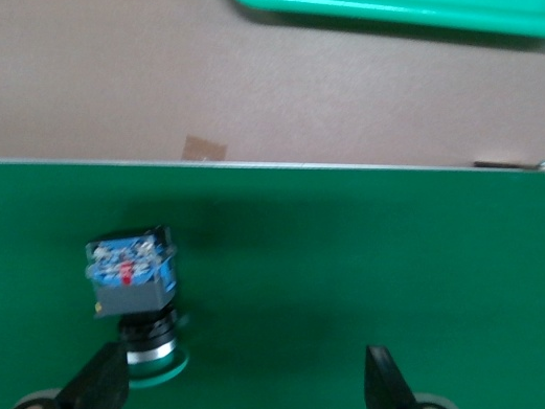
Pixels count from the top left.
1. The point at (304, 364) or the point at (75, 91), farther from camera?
the point at (75, 91)
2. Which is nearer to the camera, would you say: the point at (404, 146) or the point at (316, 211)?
the point at (316, 211)
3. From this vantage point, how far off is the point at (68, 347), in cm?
approximately 23 centimeters
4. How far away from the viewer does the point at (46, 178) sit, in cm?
approximately 22 centimeters
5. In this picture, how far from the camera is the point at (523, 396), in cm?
approximately 23 centimeters
